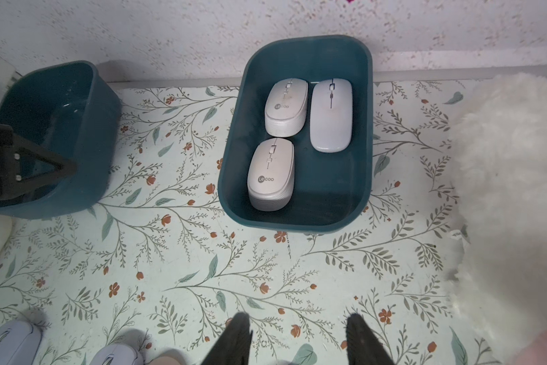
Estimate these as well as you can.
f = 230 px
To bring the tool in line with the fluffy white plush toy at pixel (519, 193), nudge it right.
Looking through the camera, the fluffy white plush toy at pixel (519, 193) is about 15cm away.
